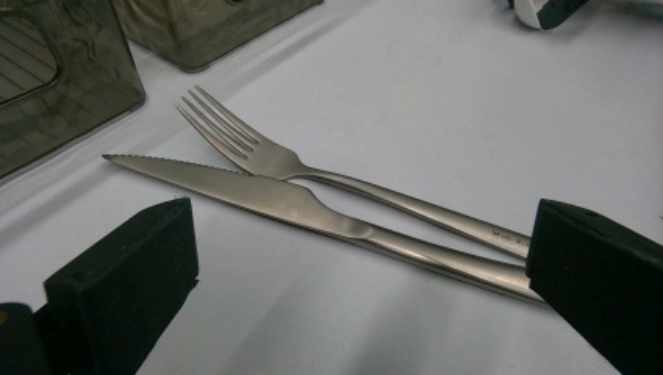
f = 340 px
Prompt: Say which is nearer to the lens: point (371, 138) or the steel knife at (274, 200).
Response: Closer: the steel knife at (274, 200)

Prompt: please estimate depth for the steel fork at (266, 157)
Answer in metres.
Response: Estimated at 0.171 meters.

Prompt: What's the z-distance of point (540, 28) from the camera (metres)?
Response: The depth is 0.296 meters.

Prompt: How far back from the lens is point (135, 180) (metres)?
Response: Close to 0.158 meters.

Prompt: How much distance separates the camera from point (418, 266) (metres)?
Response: Close to 0.143 meters.

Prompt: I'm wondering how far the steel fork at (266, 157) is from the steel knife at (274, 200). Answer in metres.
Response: Around 0.028 meters, point to point.

